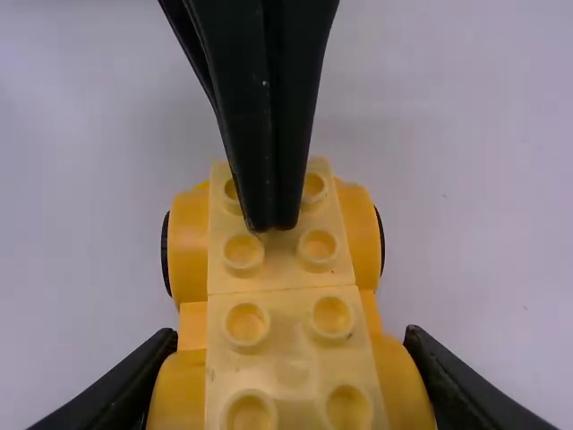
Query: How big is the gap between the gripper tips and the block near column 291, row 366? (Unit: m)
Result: 0.033
